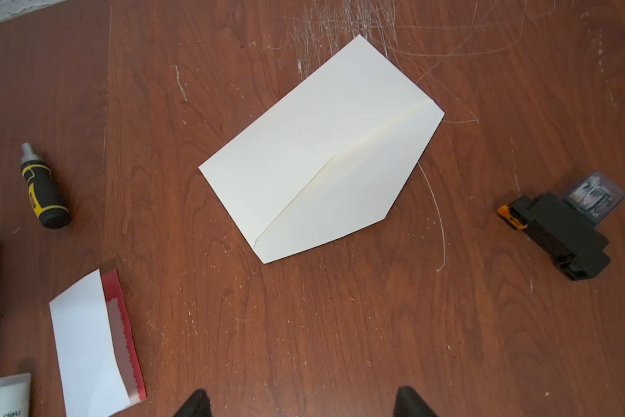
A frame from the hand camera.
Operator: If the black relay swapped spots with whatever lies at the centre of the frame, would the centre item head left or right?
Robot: right
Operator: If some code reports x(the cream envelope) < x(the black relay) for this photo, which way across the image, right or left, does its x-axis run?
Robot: right
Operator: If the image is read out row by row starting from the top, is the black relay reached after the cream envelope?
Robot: yes
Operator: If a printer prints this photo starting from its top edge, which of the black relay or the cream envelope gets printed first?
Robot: the cream envelope
